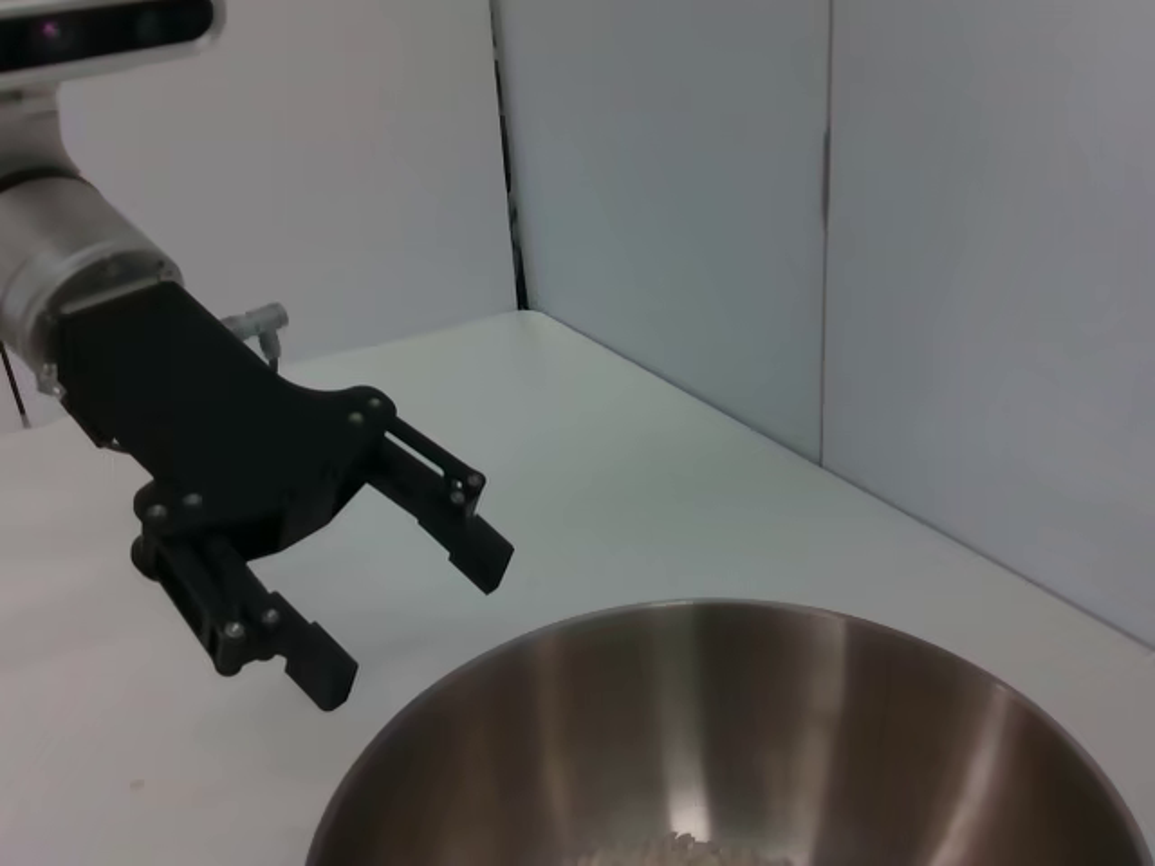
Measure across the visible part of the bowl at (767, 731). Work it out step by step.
Actual size ≈ 20.4 cm
Opposite edges: (381, 733), (1063, 733)
Size in the image = 1063 − 381 = 682 px
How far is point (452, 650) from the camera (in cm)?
52.9
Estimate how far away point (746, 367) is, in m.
0.71
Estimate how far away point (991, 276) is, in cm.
51.6
